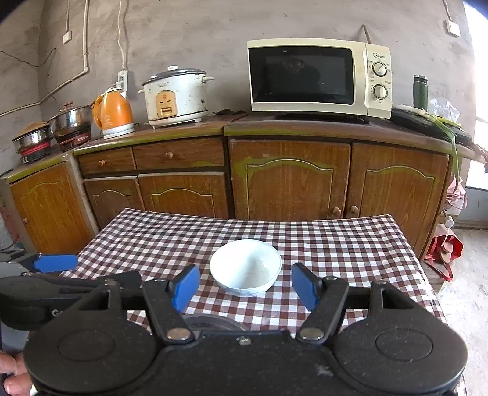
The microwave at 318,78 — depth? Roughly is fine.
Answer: Around 58 centimetres.
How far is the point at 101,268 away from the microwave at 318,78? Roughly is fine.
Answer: Around 82 centimetres.
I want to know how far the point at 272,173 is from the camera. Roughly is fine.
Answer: Around 69 centimetres.
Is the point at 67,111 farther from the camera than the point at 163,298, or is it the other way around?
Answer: The point at 67,111.
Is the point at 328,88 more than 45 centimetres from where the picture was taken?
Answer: Yep.
